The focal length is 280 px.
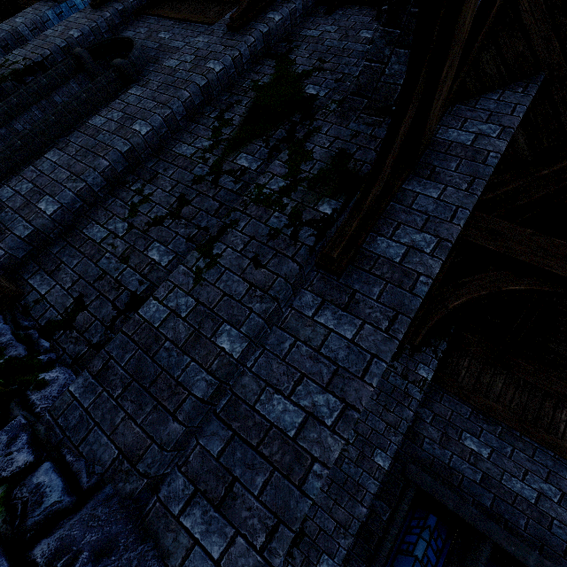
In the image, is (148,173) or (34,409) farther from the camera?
(148,173)

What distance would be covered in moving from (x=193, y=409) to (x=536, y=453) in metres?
5.07

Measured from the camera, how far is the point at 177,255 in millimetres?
2982

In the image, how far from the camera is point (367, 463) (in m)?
4.14

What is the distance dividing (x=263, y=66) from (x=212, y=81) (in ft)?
3.08

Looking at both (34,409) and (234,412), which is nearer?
(234,412)

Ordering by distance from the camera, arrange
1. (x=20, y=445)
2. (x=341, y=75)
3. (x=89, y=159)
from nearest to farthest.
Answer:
1. (x=20, y=445)
2. (x=89, y=159)
3. (x=341, y=75)

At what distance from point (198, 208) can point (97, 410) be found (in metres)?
2.18

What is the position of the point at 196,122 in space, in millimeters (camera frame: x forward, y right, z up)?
(4035, -1242, 2289)

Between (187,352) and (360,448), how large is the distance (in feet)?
11.2

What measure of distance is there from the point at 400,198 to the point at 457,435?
3.97 meters

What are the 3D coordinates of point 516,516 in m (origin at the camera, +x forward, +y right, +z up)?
(3.86, 3.17, -3.17)

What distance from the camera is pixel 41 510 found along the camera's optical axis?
5.40 feet

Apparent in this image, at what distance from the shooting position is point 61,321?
111 inches

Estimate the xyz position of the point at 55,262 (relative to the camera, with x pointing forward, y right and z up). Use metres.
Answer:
(3.21, -2.58, 0.24)

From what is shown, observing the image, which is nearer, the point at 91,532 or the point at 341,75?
the point at 91,532

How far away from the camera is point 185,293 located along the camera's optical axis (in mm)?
2406

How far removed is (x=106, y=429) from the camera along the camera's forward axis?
199cm

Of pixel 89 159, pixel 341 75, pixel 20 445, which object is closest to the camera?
pixel 20 445

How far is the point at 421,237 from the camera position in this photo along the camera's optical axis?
7.55ft

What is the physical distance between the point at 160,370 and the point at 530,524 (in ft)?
17.2

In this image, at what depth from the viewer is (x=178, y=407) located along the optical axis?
198cm

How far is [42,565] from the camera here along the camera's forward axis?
4.97 feet
